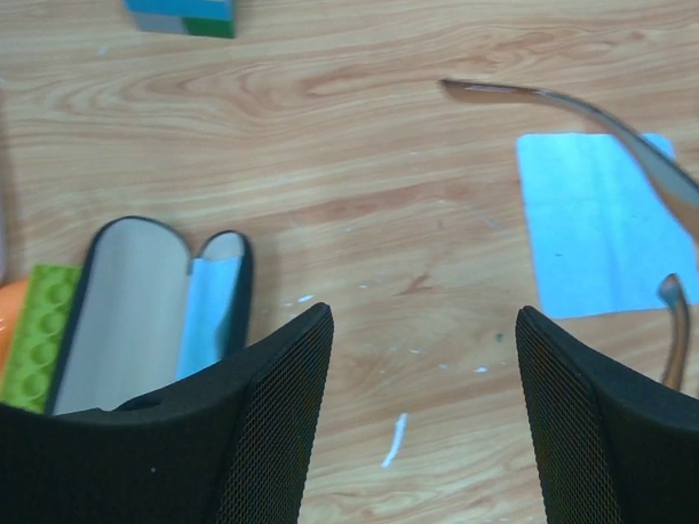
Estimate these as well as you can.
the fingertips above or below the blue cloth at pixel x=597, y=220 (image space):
below
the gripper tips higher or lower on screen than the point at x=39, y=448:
higher
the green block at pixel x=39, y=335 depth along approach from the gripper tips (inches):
1.9
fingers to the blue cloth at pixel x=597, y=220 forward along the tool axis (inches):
7.1
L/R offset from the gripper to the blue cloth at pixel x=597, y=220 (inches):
right: 5.1
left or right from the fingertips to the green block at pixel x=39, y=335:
left
